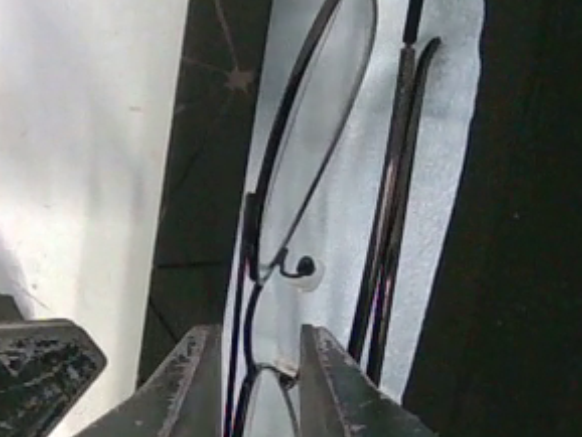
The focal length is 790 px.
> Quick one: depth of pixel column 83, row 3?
7.2 inches.
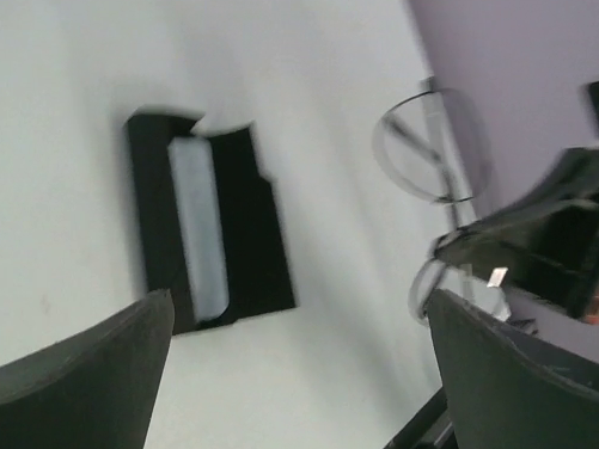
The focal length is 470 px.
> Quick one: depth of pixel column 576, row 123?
26.7 inches.
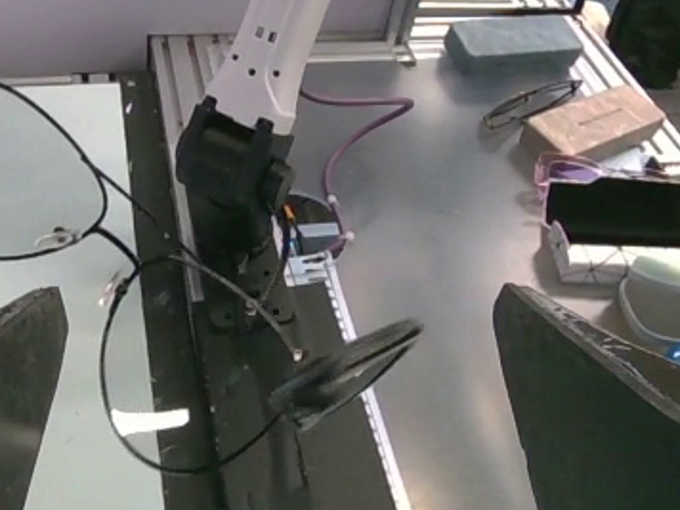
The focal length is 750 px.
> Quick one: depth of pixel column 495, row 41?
34.8 inches.
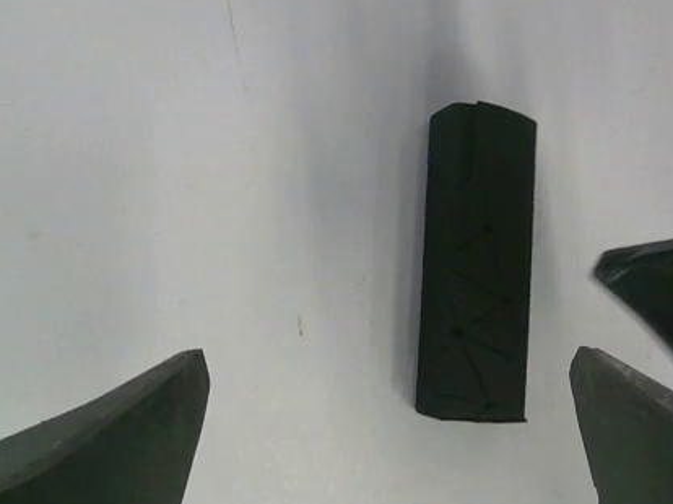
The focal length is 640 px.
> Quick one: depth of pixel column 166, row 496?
4.9 inches.
